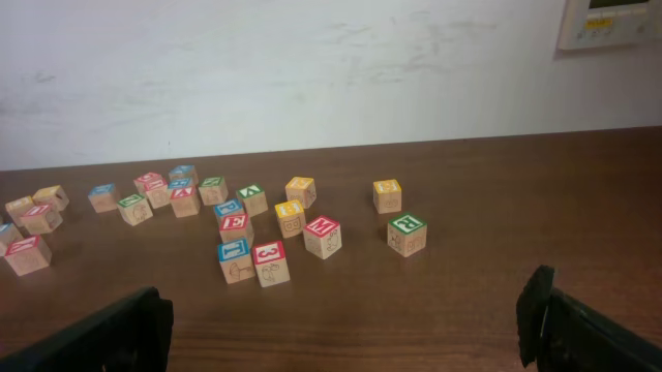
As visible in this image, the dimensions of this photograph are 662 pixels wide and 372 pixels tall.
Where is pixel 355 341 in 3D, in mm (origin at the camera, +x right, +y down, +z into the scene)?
(22, 128, 274)

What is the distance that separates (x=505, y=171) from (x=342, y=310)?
1.117 feet

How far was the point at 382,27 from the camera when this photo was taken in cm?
52.2

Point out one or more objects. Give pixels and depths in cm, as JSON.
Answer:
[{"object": "white wall", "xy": [310, 62], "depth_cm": 55.5}]

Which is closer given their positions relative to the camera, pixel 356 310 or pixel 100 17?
pixel 356 310

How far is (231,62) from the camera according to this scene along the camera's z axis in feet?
1.844

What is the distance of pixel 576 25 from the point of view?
49.9cm

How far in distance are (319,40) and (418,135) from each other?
0.788ft

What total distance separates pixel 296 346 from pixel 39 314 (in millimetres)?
267

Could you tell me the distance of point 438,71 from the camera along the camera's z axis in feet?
1.815

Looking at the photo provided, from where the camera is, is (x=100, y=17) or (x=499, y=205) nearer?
(x=499, y=205)

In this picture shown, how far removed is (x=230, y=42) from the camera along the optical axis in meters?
0.546

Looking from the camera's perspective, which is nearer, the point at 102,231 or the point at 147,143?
the point at 102,231

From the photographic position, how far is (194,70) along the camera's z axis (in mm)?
572

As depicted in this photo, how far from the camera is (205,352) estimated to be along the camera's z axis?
277 millimetres

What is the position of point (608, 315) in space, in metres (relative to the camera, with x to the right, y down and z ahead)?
(0.230, 0.107, 0.272)

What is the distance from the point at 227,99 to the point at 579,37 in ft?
1.888

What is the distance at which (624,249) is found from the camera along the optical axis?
1.095ft
